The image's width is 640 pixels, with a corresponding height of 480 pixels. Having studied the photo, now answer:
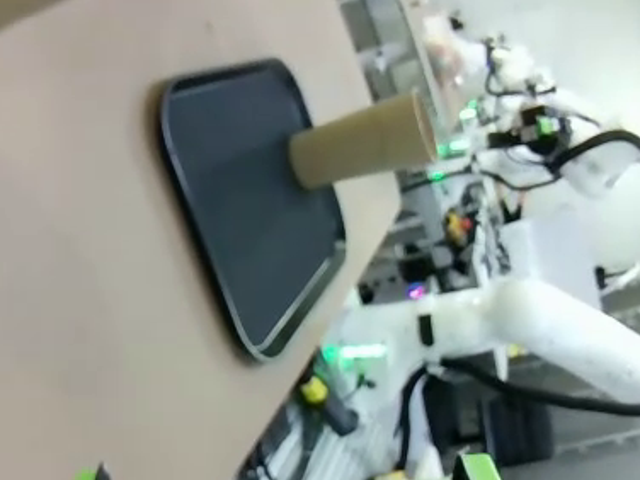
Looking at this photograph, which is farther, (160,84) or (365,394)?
(365,394)

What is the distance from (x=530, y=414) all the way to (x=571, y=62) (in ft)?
9.30

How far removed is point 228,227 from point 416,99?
25.6cm

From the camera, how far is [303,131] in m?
0.72

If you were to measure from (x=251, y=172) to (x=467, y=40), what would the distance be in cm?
195.8

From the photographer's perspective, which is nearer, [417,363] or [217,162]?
[217,162]

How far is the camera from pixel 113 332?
1.240 feet

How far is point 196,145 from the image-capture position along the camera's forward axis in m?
0.53

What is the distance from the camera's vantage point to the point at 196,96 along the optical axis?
0.55 meters

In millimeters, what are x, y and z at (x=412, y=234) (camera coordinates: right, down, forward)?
(408, -28, 2723)

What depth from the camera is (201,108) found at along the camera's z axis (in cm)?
54.9

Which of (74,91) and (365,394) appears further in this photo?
(365,394)

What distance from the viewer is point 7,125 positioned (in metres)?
0.33

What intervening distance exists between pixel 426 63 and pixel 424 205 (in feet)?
1.80

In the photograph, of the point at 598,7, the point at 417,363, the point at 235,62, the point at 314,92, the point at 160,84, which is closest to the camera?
the point at 160,84

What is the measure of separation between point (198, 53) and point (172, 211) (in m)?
0.18

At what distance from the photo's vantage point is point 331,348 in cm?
107.4

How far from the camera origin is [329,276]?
0.72 m

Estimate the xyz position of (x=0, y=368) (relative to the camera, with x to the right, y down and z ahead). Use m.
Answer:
(-0.164, 0.066, 0.289)

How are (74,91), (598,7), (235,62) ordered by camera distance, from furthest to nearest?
(598,7), (235,62), (74,91)

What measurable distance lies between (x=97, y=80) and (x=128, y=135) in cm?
4.7

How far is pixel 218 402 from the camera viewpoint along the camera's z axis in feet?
1.55

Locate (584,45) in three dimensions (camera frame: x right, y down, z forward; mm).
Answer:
(2134, -1541, 4516)
